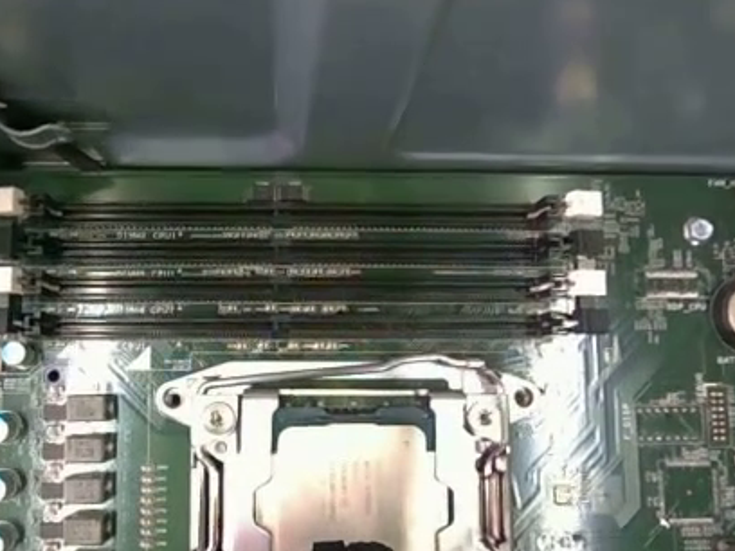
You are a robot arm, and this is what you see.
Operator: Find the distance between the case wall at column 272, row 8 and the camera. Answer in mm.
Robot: 122 mm
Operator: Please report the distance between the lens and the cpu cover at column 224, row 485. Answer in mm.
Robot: 179 mm
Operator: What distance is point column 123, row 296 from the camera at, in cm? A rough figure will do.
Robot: 19 cm
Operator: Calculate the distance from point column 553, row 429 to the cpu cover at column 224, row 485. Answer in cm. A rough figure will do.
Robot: 9 cm
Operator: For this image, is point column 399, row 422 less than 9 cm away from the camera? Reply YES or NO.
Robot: NO
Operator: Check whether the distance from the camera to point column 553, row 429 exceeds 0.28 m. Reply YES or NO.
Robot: NO
